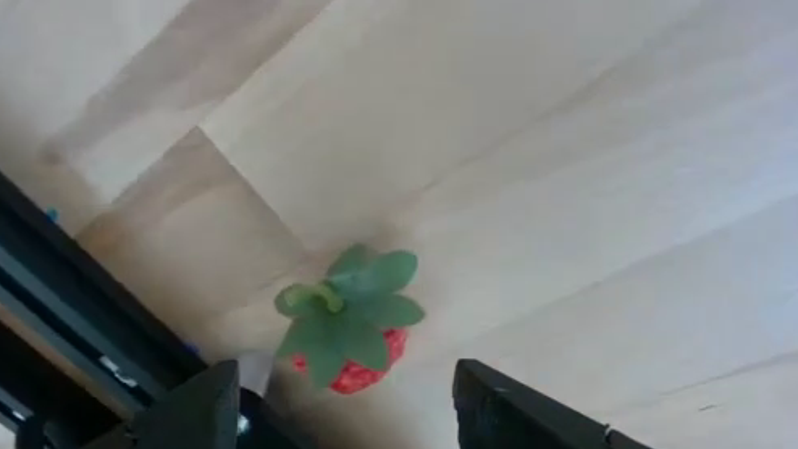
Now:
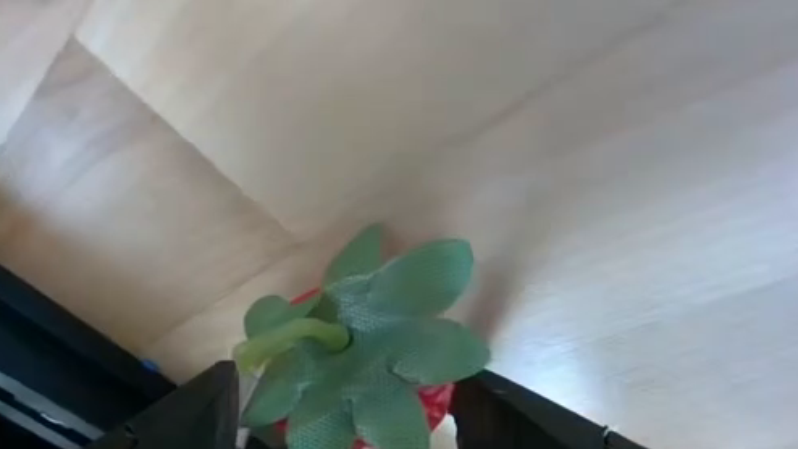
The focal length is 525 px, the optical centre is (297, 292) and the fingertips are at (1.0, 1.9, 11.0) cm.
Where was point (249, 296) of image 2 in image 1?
[270, 294]
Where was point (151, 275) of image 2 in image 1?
[205, 278]
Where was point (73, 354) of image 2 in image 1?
[138, 334]
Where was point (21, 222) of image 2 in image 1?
[126, 235]
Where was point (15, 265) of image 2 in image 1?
[110, 264]
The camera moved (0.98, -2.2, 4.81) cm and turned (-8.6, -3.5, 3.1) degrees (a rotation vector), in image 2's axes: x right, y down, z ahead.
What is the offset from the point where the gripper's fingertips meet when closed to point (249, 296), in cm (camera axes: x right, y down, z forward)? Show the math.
Match in image 1: (270, 294)
Lens distortion: small
Without the rotation = (270, 294) rotated by (8.6, 3.5, -3.1) degrees = (300, 215)
Parallax in y = 215 - 296 = -81 px
Pixels from centre = 215 - 292 = -77 px
Depth = (focal length * move down - pixels from centre * move ahead) / parallax = (525 * (-2.2) - (-77) * 4.81) / (-81) = (-1155 - (-370.37)) / (-81) = -784.63 / (-81) = 9.7 cm
Right of the camera = (x - centre x) * depth / focal length = (249 - 297) * 9.7 / 525 = -0.9 cm
Down from the camera = (y - centre y) * depth / focal length = (296 - 292) * 9.7 / 525 = 0.1 cm
Offset = (right, down, depth) - fingertips = (-0.9, 0.1, 9.7) - (1.0, 1.9, 11.0) = (-1.9, -1.8, -1.3) cm
Between the fingers? no
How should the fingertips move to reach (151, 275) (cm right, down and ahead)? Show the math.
Match in image 1: (205, 278)
Lens distortion: small
Without the rotation = (205, 278) rotated by (8.6, 3.5, -3.1) degrees = (234, 203)
Parallax in x = 234 - 151 = 83 px
Pixels from centre = 234 - 297 = -63 px
Depth = (focal length * move right - pixels from centre * move ahead) / parallax = (525 * 0.98 - (-63) * 4.81) / 83 = (514.5 - (-303.03)) / 83 = 817.53 / 83 = 9.8 cm
Right of the camera = (x - centre x) * depth / focal length = (151 - 297) * 9.8 / 525 = -2.7 cm
Down from the camera = (y - centre y) * depth / focal length = (275 - 292) * 9.8 / 525 = -0.3 cm
Offset = (right, down, depth) - fingertips = (-2.7, -0.3, 9.8) - (1.0, 1.9, 11.0) = (-3.7, -2.2, -1.2) cm
Between the fingers? no
